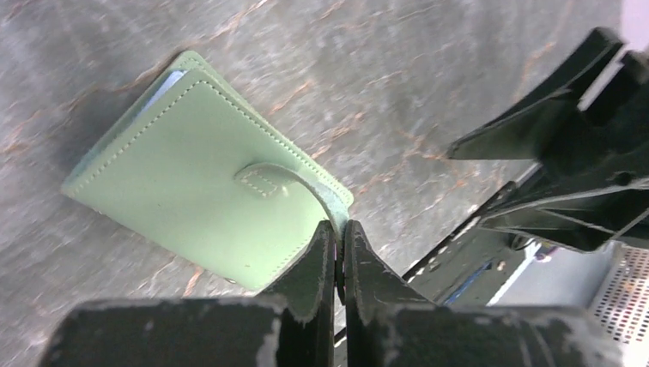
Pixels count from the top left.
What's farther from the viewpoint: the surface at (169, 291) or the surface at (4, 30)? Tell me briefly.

The surface at (169, 291), it's more distant.

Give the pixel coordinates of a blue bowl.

There isn't a blue bowl in this view.

